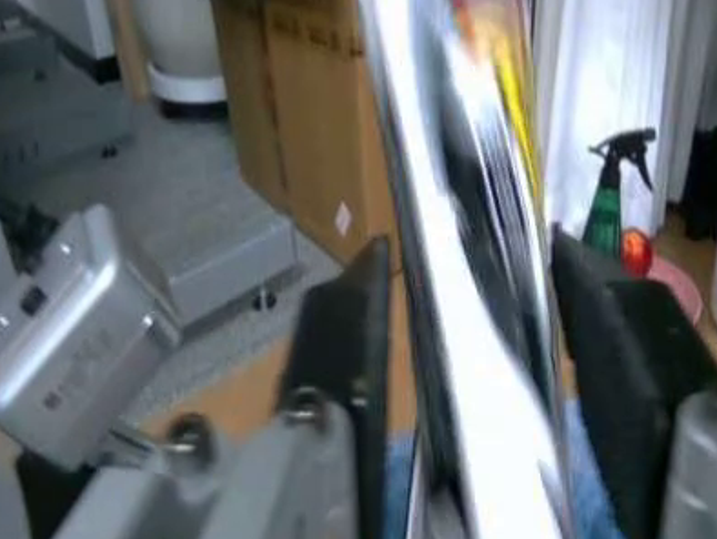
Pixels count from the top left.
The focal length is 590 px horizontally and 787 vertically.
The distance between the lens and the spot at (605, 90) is 0.903m.
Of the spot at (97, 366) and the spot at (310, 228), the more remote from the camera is the spot at (310, 228).
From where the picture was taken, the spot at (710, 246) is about 1.022m away.
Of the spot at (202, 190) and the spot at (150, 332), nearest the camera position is the spot at (150, 332).
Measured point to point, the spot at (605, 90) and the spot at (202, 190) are 0.878m apart.
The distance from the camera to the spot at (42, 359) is 0.139m.
